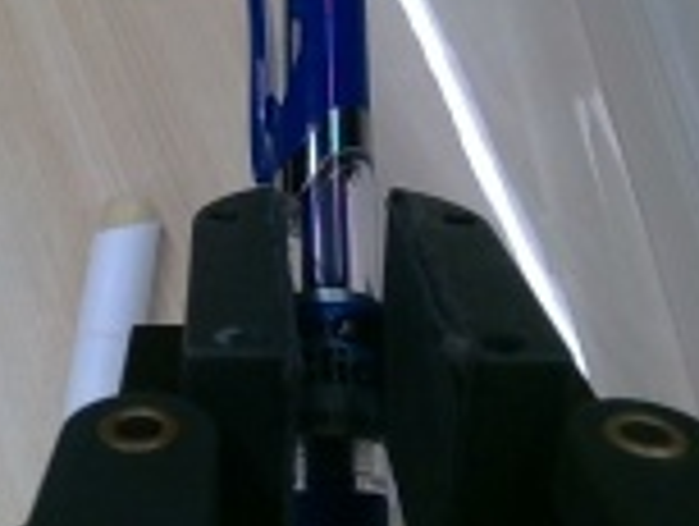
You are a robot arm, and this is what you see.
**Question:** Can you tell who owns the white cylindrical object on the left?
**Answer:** No, I can't tell who owns it from the photo.

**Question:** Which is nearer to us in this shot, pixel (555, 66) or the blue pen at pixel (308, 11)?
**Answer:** The blue pen at pixel (308, 11)

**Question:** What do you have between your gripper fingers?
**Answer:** A blue pen

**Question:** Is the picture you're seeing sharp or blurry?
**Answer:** It is rather blurry, with soft edges and little fine detail.

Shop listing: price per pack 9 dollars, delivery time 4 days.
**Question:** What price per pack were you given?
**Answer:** The price per pack is 9 dollars.

